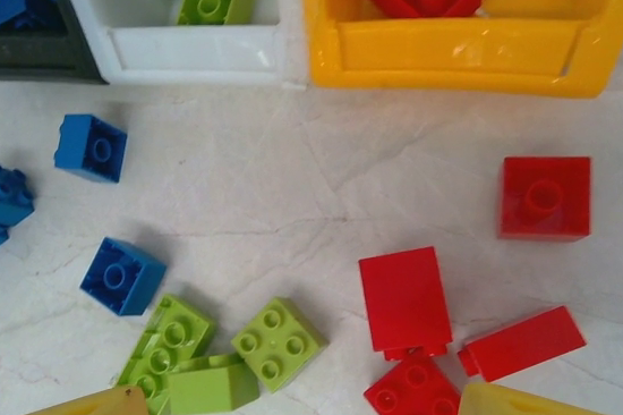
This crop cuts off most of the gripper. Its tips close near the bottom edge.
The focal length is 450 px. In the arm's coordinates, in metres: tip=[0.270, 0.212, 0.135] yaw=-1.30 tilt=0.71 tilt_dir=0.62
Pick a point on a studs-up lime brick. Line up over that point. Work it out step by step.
Studs-up lime brick: pixel (279, 341)
Spot straight below the gripper: (375, 365)
Error right in the picture ≈ -0.040 m
Error up in the picture ≈ 0.011 m
Picture right, in the arm's axes = (cos(yaw), sin(yaw)) = (cos(-1.30), sin(-1.30)) = (0.267, -0.964)
Picture up, in the arm's axes = (-sin(yaw), cos(yaw)) = (0.964, 0.267)
Move = error right × picture right + error up × picture up = -0.040 × (0.267, -0.964) + 0.011 × (0.964, 0.267) = (0.000, 0.041) m
New position = tip + move = (0.270, 0.212) + (0.000, 0.041) = (0.270, 0.253) m
Length of the move = √(0.000² + 0.041²) = 0.041 m
Lined up to begin with (within 0.02 m)? 0.041 ≥ 0.02, so no
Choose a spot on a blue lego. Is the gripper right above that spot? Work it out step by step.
Blue lego: pixel (122, 279)
Spot straight below the gripper: (375, 365)
Error right in the picture ≈ -0.126 m
Error up in the picture ≈ 0.043 m
Picture right, in the arm's axes = (cos(yaw), sin(yaw)) = (cos(-1.30), sin(-1.30)) = (0.267, -0.964)
Picture up, in the arm's axes = (-sin(yaw), cos(yaw)) = (0.964, 0.267)
Move = error right × picture right + error up × picture up = -0.126 × (0.267, -0.964) + 0.043 × (0.964, 0.267) = (0.008, 0.133) m
New position = tip + move = (0.270, 0.212) + (0.008, 0.133) = (0.278, 0.345) m
Length of the move = √(0.008² + 0.133²) = 0.133 m
Lined up (within 0.02 m)? 0.133 ≥ 0.02, so no
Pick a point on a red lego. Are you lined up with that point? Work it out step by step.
Red lego: pixel (545, 336)
Spot straight below the gripper: (375, 365)
Error right in the picture ≈ 0.067 m
Error up in the picture ≈ 0.014 m
Picture right, in the arm's axes = (cos(yaw), sin(yaw)) = (cos(-1.30), sin(-1.30)) = (0.267, -0.964)
Picture up, in the arm's axes = (-sin(yaw), cos(yaw)) = (0.964, 0.267)
Move = error right × picture right + error up × picture up = 0.067 × (0.267, -0.964) + 0.014 × (0.964, 0.267) = (0.031, -0.061) m
New position = tip + move = (0.270, 0.212) + (0.031, -0.061) = (0.301, 0.151) m
Length of the move = √(0.031² + (-0.061)²) = 0.068 m
Lined up (within 0.02 m)? 0.068 ≥ 0.02, so no
